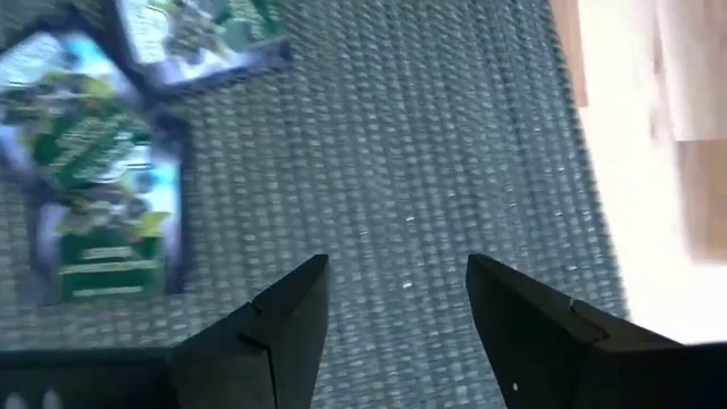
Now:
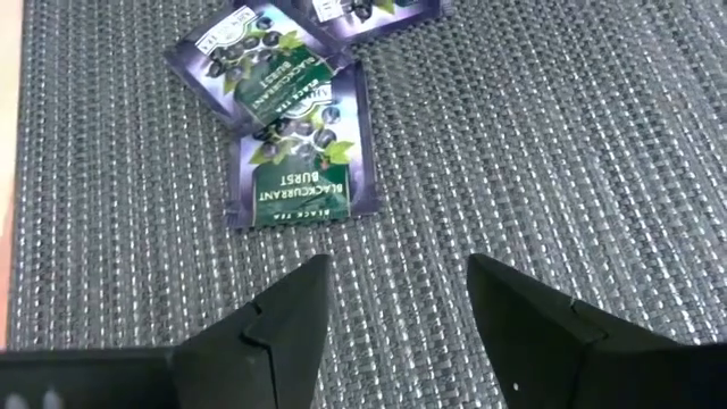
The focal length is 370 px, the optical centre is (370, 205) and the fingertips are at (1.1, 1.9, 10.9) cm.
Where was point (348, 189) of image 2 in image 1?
[160, 264]
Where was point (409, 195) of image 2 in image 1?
[226, 270]
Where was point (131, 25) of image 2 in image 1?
out of view
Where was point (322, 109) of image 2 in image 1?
[135, 175]
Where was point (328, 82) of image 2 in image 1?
[145, 142]
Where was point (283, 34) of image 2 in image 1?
[94, 79]
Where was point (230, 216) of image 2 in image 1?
[31, 287]
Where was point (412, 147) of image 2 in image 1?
[235, 217]
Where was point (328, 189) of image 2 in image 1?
[138, 264]
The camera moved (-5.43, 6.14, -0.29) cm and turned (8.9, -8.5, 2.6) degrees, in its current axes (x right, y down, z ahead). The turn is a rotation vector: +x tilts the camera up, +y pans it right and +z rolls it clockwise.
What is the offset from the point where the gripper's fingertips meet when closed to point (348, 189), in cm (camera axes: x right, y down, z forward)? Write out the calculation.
Same point in image 1: (160, 264)
Lens distortion: small
Corrected for the turn = (160, 264) rotated by (-8.9, 8.5, -2.6) degrees = (225, 327)
Parallax in y = 327 - 189 = 138 px
Pixels from centre = 327 - 205 = 122 px
Depth = (focal length * move down - pixels from centre * move ahead) / parallax = (370 * 6.14 - 122 * (-0.29)) / 138 = (2271.8 - (-35.38)) / 138 = 2307.18 / 138 = 16.7 cm
Right of the camera = (x - centre x) * depth / focal length = (348 - 370) * 16.7 / 370 = -1.0 cm
Down from the camera = (y - centre y) * depth / focal length = (189 - 205) * 16.7 / 370 = -0.7 cm
Offset = (right, down, depth) - fingertips = (-1.0, -0.7, 16.7) - (1.1, 1.9, 10.9) = (-2.1, -2.6, 5.8) cm
Between the fingers? no
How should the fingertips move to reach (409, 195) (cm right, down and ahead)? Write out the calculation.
Same point in image 1: (226, 270)
Lens distortion: small
Corrected for the turn = (226, 270) rotated by (-8.9, 8.5, -2.6) degrees = (286, 332)
Parallax in y = 332 - 195 = 137 px
Pixels from centre = 332 - 205 = 127 px
Depth = (focal length * move down - pixels from centre * move ahead) / parallax = (370 * 6.14 - 127 * (-0.29)) / 137 = (2271.8 - (-36.83)) / 137 = 2308.63 / 137 = 16.9 cm
Right of the camera = (x - centre x) * depth / focal length = (409 - 370) * 16.9 / 370 = 1.8 cm
Down from the camera = (y - centre y) * depth / focal length = (195 - 205) * 16.9 / 370 = -0.5 cm
Offset = (right, down, depth) - fingertips = (1.8, -0.5, 16.9) - (1.1, 1.9, 10.9) = (0.7, -2.4, 6.0) cm
Between the fingers? no
